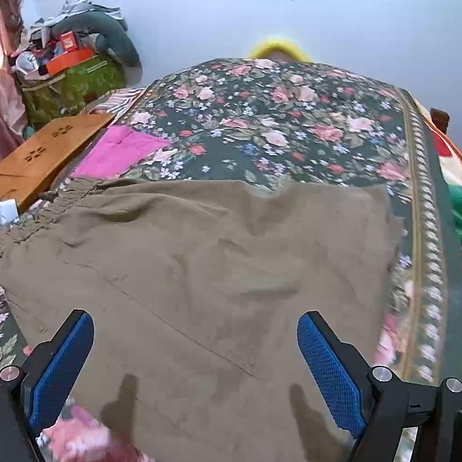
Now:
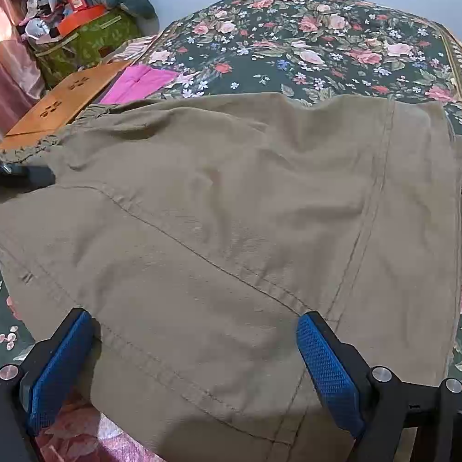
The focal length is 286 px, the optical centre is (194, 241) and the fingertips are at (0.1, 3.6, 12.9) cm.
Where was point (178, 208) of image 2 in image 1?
[156, 288]
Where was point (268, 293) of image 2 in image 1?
[218, 354]
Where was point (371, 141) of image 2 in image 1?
[315, 226]
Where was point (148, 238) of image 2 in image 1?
[132, 309]
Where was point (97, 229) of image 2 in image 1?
[92, 298]
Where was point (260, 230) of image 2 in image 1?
[217, 307]
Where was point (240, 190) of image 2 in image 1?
[204, 273]
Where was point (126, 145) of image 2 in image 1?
[112, 227]
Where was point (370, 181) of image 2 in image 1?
[308, 263]
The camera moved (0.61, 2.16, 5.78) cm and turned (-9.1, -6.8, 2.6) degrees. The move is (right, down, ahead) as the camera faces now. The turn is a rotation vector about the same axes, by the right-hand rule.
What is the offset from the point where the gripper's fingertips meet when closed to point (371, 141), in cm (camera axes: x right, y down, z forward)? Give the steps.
Match in image 1: (315, 226)
Lens distortion: too large to triangulate
Depth by eye: about 18.5 cm
Right of the camera: about 14.1 cm
Down from the camera: about -7.9 cm
Offset = (right, down, depth) - fingertips = (14.1, -7.9, 18.5) - (0.1, 3.6, 12.9) = (14.0, -11.5, 5.6) cm
Is that point where the fingertips would close? no
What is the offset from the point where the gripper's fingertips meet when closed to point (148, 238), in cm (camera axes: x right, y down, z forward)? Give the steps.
Match in image 1: (132, 309)
Lens distortion: too large to triangulate
Depth by eye: about 14.0 cm
Right of the camera = (x - centre x) * depth / focal length = (148 - 194) * 14.0 / 286 = -2.3 cm
Down from the camera = (y - centre y) * depth / focal length = (238 - 241) * 14.0 / 286 = -0.1 cm
Offset = (right, down, depth) - fingertips = (-2.3, -0.1, 14.0) - (0.1, 3.6, 12.9) = (-2.4, -3.7, 1.1) cm
Is that point where the fingertips would close? no
